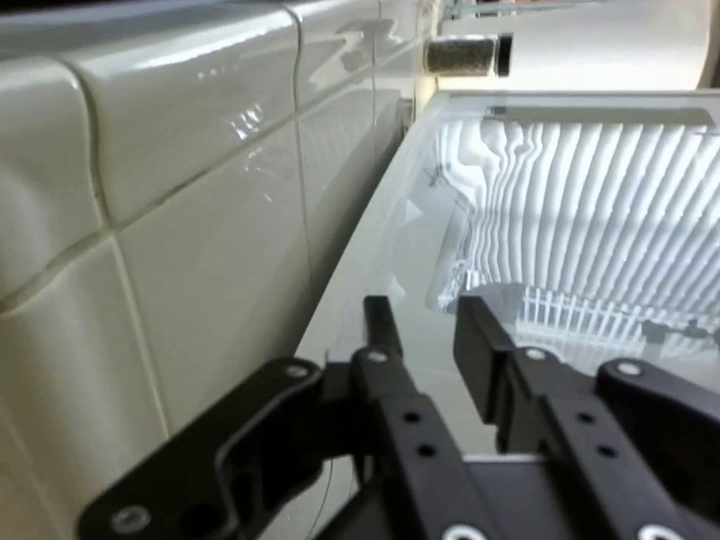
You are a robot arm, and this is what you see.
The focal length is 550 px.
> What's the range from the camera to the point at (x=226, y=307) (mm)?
Around 249 mm.
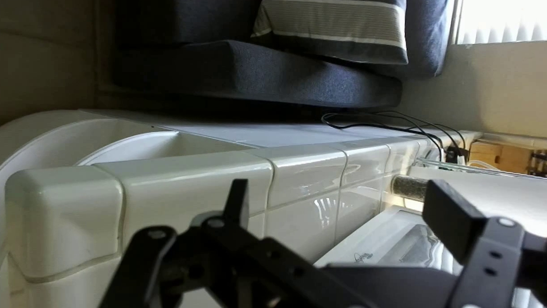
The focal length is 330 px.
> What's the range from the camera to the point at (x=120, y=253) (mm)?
Around 232 mm.
